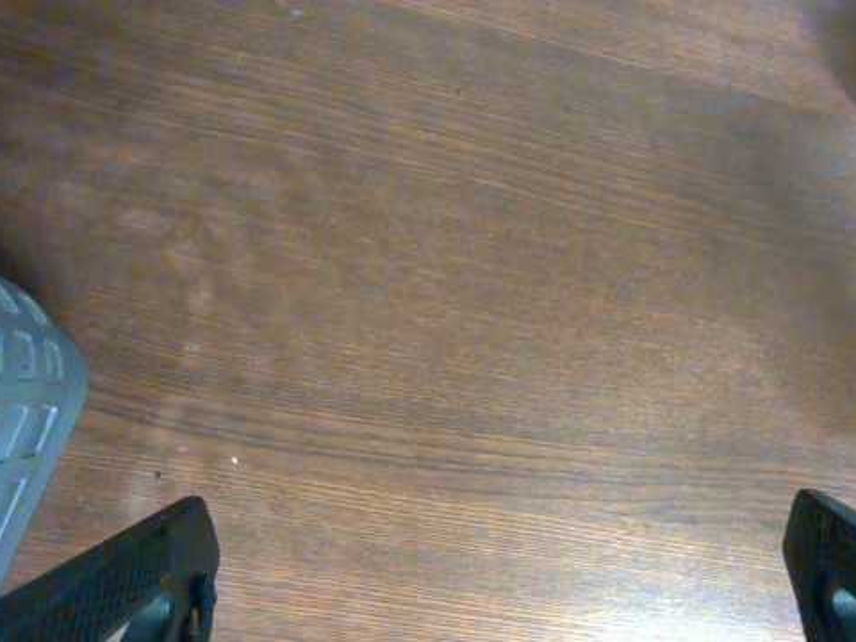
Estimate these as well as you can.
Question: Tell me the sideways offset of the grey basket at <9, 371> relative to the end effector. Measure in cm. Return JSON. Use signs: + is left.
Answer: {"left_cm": 18.2}

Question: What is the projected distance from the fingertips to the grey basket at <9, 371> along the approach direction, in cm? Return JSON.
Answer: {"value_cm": 11.0}

